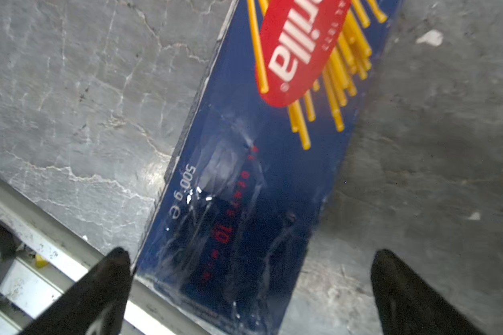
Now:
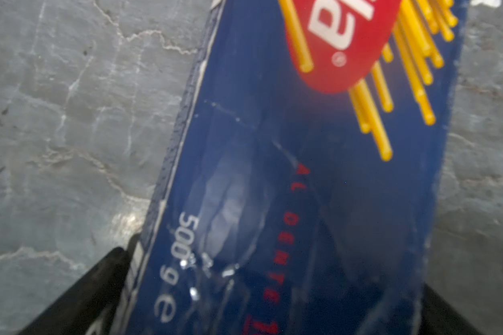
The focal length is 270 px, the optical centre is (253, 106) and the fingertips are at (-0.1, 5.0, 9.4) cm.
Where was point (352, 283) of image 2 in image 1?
[275, 214]
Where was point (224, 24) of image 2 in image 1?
[220, 57]
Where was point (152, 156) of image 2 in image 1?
[175, 128]
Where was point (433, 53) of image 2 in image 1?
[350, 86]
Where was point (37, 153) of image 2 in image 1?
[105, 119]
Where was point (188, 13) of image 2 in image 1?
[205, 33]
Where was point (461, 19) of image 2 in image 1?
[374, 65]
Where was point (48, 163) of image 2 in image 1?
[111, 126]
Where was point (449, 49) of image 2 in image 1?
[362, 85]
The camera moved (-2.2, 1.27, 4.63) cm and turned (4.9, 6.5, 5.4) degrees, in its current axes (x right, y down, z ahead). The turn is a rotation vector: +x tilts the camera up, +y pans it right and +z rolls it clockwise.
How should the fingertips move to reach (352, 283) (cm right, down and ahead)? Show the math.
Match in image 1: (275, 214)
Lens distortion: small
Corrected for the turn = (275, 214) rotated by (-4.9, -6.5, -5.4) degrees = (256, 240)
Shift in x = 256 - 352 = -96 px
Pixels from centre = 256 - 253 = 3 px
Depth = (focal length × move right - pixels from centre × move ahead) / shift = (270 × (-2.2) - 3 × 4.63) / (-96) = (-594 - 13.89) / (-96) = -607.89 / (-96) = 6.3 cm
Right of the camera ≈ 2.3 cm
Down from the camera ≈ 3.9 cm
Offset = (right, down, depth) - fingertips = (2.3, 3.9, 6.3) - (-0.1, 5.0, 9.4) = (2.4, -1.1, -3.1) cm
Between the fingers? no
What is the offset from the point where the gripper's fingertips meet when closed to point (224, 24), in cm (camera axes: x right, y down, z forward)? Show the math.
Match in image 1: (220, 57)
Lens distortion: small
Corrected for the turn = (220, 57) rotated by (-4.9, -6.5, -5.4) degrees = (185, 85)
Shift in y = 85 - 24 = 61 px
Pixels from centre = 85 - 106 = -21 px
Depth = (focal length × move down - pixels from centre × move ahead) / shift = (270 × 1.27 - (-21) × 4.63) / 61 = (342.9 - (-97.23)) / 61 = 440.13 / 61 = 7.2 cm
Right of the camera ≈ -0.8 cm
Down from the camera ≈ -2.0 cm
Offset = (right, down, depth) - fingertips = (-0.8, -2.0, 7.2) - (-0.1, 5.0, 9.4) = (-0.7, -7.0, -2.2) cm
Between the fingers? no
